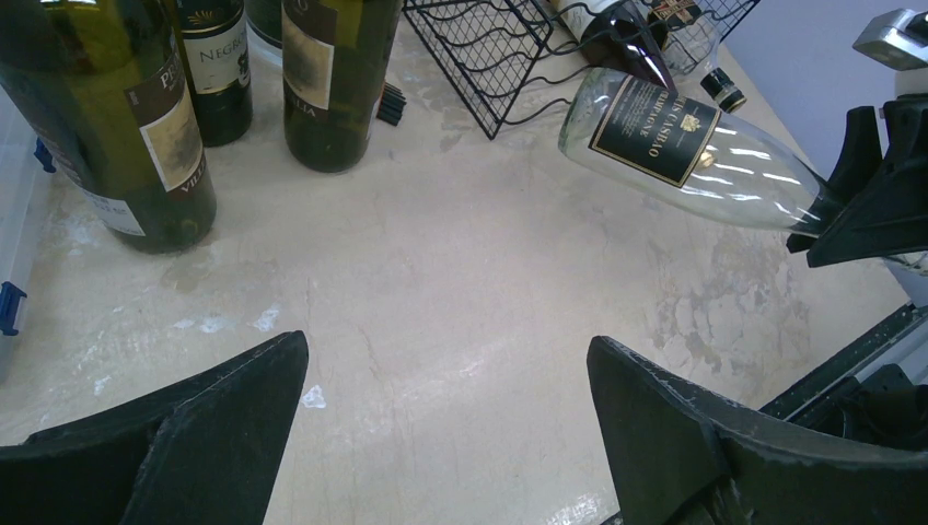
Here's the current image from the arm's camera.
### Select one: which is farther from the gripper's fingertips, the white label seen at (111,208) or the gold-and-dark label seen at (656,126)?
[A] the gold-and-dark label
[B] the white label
[A] the gold-and-dark label

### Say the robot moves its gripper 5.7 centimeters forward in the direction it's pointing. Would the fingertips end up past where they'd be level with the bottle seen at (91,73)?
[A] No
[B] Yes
[A] No

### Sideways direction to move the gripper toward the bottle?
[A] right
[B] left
[B] left

